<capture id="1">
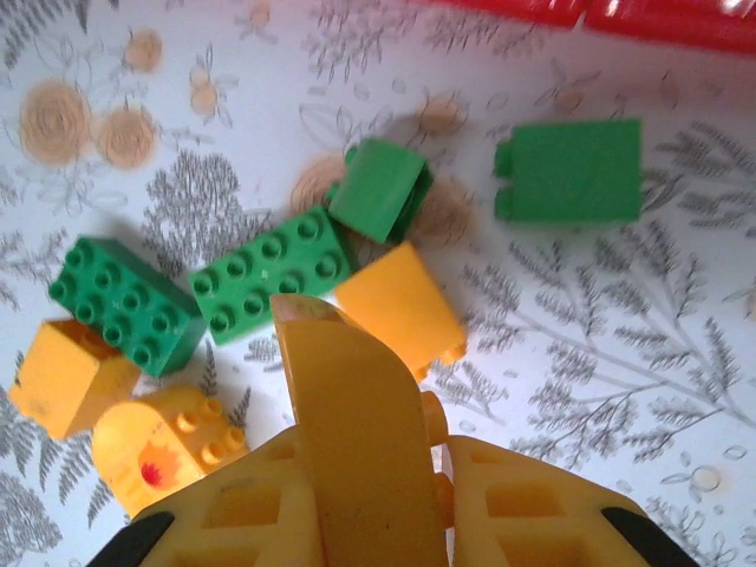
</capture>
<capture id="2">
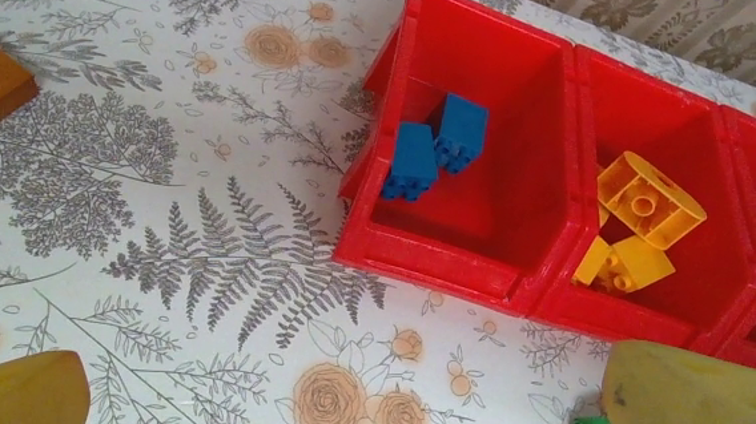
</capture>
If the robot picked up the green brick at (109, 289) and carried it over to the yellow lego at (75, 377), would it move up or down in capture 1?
down

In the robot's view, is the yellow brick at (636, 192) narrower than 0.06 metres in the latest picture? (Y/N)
Y

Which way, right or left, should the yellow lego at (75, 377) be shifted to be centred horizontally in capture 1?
right

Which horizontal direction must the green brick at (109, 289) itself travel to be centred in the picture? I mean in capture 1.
right

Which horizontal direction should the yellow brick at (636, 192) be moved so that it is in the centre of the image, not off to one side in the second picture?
left

